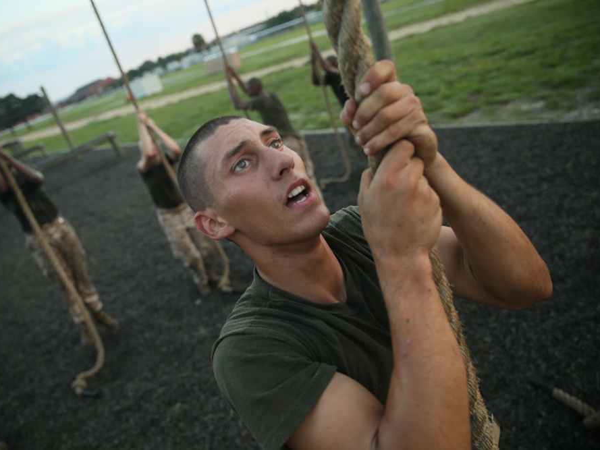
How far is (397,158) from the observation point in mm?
1103

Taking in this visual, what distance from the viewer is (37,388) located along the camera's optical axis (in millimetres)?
5303

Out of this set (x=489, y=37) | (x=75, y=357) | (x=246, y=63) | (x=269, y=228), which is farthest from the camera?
(x=246, y=63)

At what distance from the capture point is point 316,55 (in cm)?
714

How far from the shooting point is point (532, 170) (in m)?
6.18

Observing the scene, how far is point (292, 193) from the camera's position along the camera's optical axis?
1.69m

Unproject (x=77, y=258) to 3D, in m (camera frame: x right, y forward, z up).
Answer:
(-3.05, 5.74, -0.45)

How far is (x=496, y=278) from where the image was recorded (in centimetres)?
163

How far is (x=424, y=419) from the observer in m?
1.10

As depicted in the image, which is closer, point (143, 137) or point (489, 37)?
point (143, 137)

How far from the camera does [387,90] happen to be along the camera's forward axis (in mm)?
1056

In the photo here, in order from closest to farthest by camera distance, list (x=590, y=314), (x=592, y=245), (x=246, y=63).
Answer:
(x=590, y=314), (x=592, y=245), (x=246, y=63)

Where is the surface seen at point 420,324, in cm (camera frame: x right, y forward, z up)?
(32, 116, -27)

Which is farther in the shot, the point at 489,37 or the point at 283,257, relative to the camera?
the point at 489,37

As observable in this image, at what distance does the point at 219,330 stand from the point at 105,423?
1.57 meters

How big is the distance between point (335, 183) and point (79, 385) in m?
5.30

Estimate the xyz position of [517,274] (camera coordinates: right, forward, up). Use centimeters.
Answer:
(80, 161, -18)

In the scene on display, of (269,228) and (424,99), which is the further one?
(424,99)

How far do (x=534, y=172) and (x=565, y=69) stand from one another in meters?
4.70

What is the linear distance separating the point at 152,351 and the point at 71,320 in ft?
7.59

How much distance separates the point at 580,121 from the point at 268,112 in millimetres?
4991

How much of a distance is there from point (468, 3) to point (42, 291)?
2726cm

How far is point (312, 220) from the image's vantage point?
162 cm
